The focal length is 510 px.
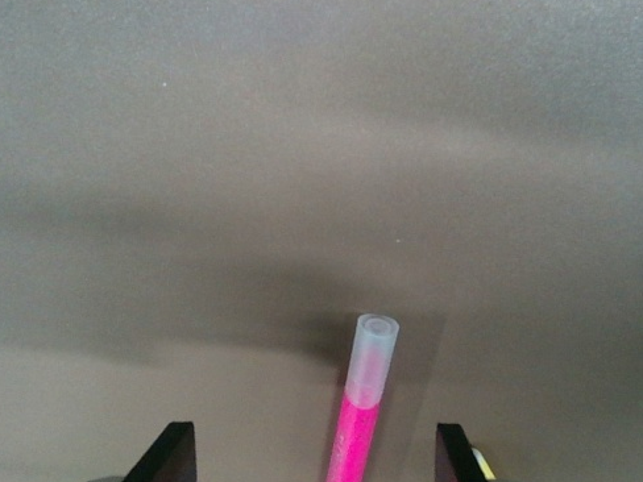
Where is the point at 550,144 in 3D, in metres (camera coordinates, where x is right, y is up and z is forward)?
(0.072, 0.030, 0.159)

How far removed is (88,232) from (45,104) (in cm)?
4.4

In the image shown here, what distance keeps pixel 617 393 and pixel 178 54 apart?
0.207 metres

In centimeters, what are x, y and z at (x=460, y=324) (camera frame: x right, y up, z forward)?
(5.3, -3.2, 19.1)

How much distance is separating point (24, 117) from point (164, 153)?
44 millimetres

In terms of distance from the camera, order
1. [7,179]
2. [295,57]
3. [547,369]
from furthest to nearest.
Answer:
[547,369] → [7,179] → [295,57]

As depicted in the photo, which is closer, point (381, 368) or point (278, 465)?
point (381, 368)

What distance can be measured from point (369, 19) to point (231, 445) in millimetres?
183

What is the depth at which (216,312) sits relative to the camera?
0.641 ft

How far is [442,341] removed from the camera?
0.195m

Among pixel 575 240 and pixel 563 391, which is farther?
pixel 563 391

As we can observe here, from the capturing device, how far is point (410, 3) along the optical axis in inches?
5.70

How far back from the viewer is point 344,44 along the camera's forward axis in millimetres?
151

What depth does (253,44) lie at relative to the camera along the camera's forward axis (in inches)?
6.01

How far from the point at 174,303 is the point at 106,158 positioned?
0.058 meters

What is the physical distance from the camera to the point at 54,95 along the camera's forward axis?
0.534 ft

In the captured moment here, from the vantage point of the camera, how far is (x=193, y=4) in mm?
149

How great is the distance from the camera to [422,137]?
0.161 metres

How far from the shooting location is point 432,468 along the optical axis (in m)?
0.227

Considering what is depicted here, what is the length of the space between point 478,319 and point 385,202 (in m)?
0.060

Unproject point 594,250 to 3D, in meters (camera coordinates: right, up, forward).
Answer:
(0.096, -0.003, 0.174)

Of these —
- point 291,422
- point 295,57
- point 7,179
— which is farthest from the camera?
point 291,422
